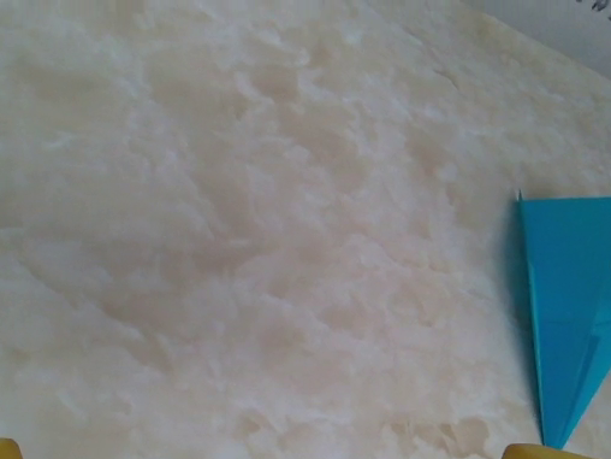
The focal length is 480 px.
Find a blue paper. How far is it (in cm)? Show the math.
Position in the image: (583, 313)
Edge pixels: (574, 199), (588, 404)
Size in the image = √((588 - 574)² + (404 - 199)²) = 205 px
Real size ≈ 15.3 cm
Depth = focal length · real size / size in the image = 480 · 15.3 / 205 = 35.8 cm
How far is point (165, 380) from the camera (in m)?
0.248
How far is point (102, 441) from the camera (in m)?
0.228
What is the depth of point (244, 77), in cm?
33.5
